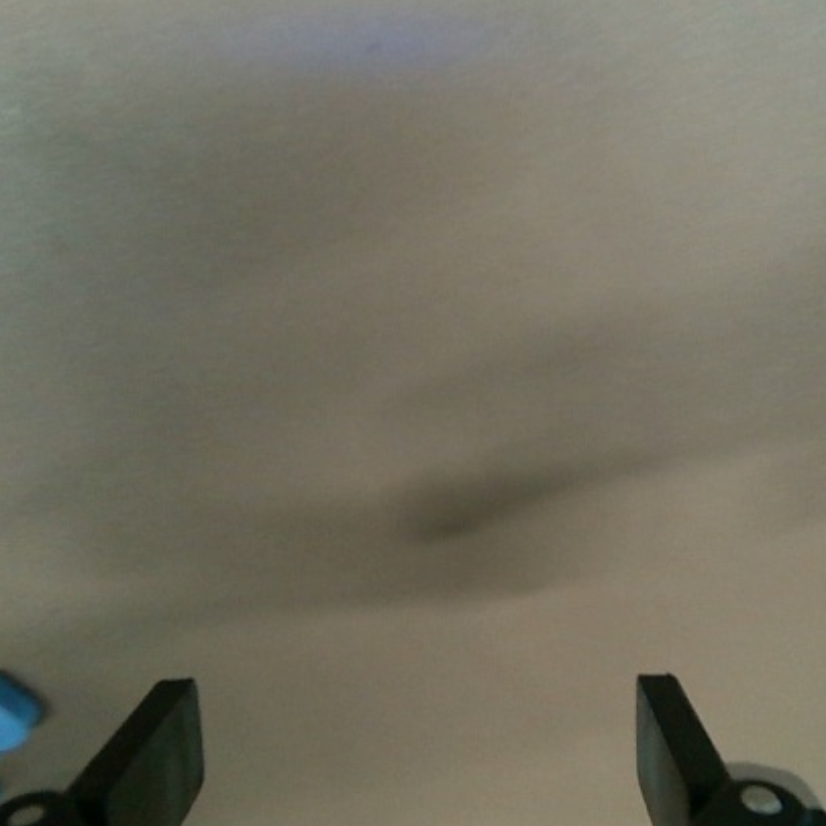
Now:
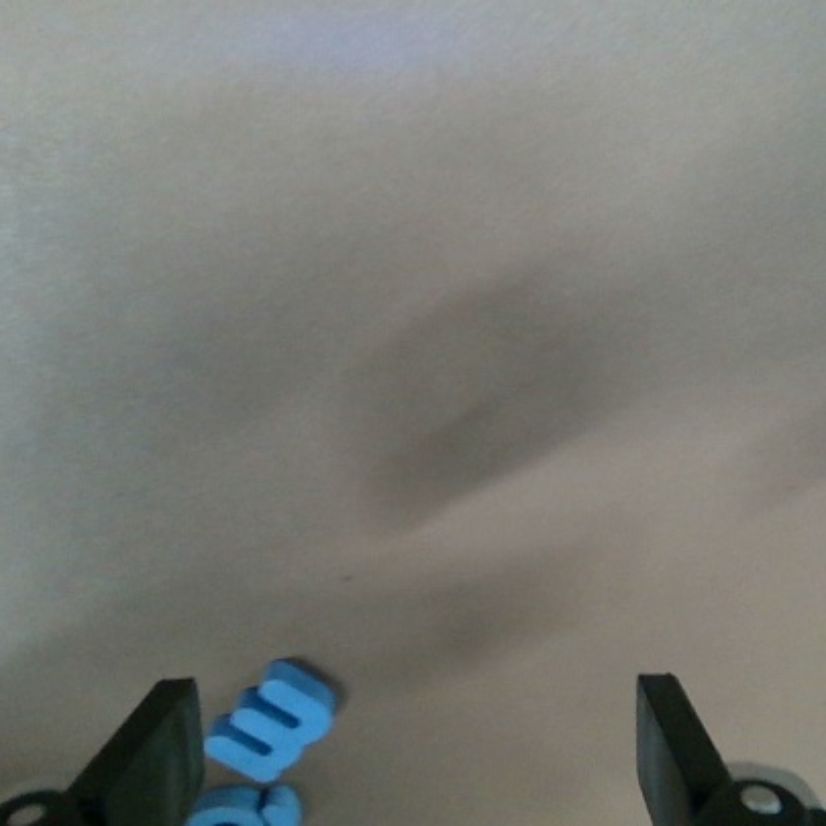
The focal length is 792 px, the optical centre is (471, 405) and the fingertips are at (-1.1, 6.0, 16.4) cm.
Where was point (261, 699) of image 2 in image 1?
out of view
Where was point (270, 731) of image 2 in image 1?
out of view
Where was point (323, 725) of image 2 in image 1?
[16, 735]
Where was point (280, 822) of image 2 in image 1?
out of view
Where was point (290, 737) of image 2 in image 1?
out of view
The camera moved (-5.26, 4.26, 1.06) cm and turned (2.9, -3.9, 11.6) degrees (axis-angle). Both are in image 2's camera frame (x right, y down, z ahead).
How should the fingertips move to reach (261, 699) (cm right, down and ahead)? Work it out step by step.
Match in image 1: out of view, so can't triangulate
Depth by eye ≈ 22.1 cm
Right of the camera = (x - centre x) * depth / focal length = (261 - 471) * 22.1 / 792 = -5.9 cm
Down from the camera = (y - centre y) * depth / focal length = (699 - 405) * 22.1 / 792 = 8.2 cm
Offset = (right, down, depth) - fingertips = (-5.9, 8.2, 22.1) - (-1.1, 6.0, 16.4) = (-4.8, 2.2, 5.7) cm
If I closed now, would that point be between the fingertips? no
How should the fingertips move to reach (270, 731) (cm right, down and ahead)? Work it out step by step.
Match in image 1: out of view, so can't triangulate
Depth by eye ≈ 22.1 cm
Right of the camera = (x - centre x) * depth / focal length = (270 - 471) * 22.1 / 792 = -5.6 cm
Down from the camera = (y - centre y) * depth / focal length = (731 - 405) * 22.1 / 792 = 9.1 cm
Offset = (right, down, depth) - fingertips = (-5.6, 9.1, 22.1) - (-1.1, 6.0, 16.4) = (-4.5, 3.1, 5.7) cm
If I closed now, would that point be between the fingertips? no
